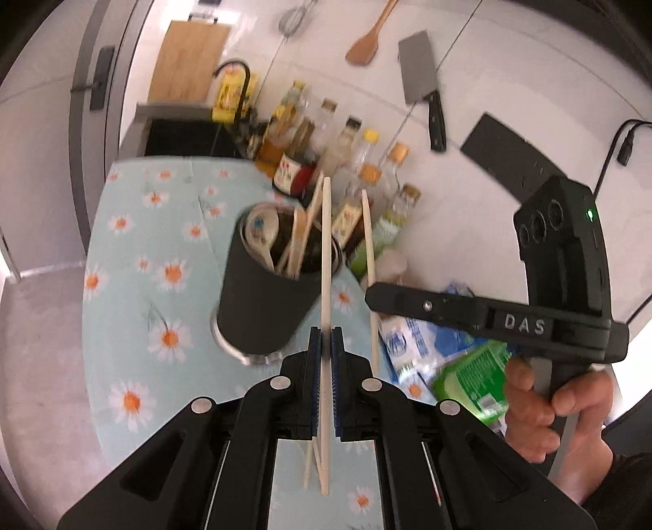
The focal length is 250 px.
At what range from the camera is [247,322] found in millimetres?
242

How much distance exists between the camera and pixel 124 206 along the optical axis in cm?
35.2

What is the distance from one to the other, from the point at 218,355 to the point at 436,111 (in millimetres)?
509

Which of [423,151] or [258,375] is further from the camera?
[423,151]

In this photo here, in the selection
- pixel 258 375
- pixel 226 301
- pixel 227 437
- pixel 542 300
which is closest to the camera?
pixel 227 437

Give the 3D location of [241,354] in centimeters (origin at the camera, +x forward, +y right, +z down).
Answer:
(28.7, -10.6, 10.1)

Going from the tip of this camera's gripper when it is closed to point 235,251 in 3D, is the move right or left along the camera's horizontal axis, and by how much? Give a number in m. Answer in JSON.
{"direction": "left", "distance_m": 0.079}

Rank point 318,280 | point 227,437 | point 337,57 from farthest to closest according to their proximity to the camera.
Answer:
1. point 337,57
2. point 318,280
3. point 227,437

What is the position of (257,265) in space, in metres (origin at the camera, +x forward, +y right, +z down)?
(0.191, -0.054, -0.006)

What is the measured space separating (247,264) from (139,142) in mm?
699

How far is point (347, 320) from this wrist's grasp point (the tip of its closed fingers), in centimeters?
28.7

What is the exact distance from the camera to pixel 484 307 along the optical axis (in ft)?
0.32

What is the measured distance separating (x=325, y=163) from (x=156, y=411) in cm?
53.3

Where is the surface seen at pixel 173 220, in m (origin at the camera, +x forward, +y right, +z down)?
(0.389, -0.280, -0.094)

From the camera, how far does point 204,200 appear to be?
0.46 meters

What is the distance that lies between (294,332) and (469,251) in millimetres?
305

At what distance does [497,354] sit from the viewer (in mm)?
302

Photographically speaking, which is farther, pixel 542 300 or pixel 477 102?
pixel 477 102

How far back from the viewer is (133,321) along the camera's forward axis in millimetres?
246

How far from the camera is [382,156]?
476 millimetres

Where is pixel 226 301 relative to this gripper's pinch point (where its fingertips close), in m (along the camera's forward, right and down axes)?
(0.116, -0.105, -0.004)

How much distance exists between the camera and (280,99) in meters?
0.75

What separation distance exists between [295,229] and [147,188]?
0.40 metres

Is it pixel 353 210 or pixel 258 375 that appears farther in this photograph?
pixel 353 210

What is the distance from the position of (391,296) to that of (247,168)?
0.63 metres

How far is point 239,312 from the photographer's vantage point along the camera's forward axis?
0.779 ft

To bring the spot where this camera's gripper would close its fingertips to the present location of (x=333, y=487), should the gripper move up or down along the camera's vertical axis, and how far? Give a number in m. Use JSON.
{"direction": "down", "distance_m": 0.217}
